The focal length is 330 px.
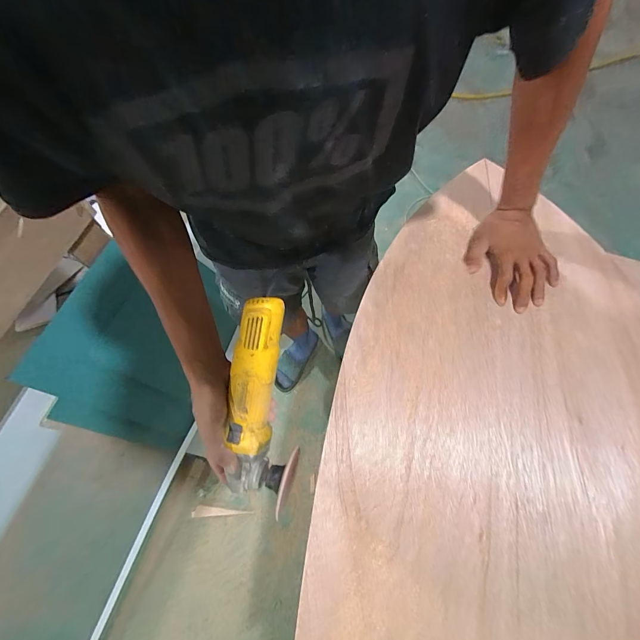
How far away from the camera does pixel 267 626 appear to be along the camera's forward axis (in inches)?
39.59

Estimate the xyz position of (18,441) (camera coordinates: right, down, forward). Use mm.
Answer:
(-753, 303, 832)

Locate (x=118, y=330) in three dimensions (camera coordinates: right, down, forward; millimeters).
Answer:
(-596, 31, 987)

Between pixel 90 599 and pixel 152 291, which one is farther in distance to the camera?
pixel 90 599

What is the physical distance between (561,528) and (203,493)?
1.103m

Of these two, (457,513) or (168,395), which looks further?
(168,395)

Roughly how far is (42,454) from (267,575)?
29.61 inches

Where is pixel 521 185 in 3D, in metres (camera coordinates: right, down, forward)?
(0.296, -0.198, 0.489)

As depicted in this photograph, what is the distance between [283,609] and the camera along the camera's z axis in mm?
1025

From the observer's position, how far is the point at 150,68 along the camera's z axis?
0.681 feet

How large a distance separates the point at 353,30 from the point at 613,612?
0.618 m

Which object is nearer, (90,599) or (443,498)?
(443,498)

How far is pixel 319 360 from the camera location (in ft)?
4.401

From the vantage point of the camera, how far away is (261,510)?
115.6 cm

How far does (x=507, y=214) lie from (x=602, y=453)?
363 millimetres

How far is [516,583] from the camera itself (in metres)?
0.388

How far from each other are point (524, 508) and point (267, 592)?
3.190ft

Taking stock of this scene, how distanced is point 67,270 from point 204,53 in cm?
161.2

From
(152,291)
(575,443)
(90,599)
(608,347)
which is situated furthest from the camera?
(90,599)

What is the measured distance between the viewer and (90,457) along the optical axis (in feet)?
3.156

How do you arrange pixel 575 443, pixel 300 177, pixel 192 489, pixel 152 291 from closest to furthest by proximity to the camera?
pixel 300 177, pixel 152 291, pixel 575 443, pixel 192 489

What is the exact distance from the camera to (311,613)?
1.265 feet

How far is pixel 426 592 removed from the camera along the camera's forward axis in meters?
0.390
